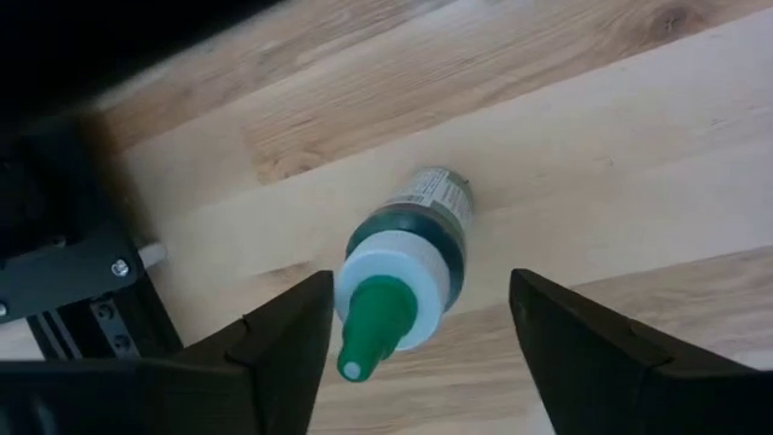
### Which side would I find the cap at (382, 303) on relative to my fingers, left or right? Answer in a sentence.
Relative to the end effector, the cap at (382, 303) falls on the left.

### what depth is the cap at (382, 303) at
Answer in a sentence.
The camera sees the cap at (382, 303) at a depth of 92 mm.

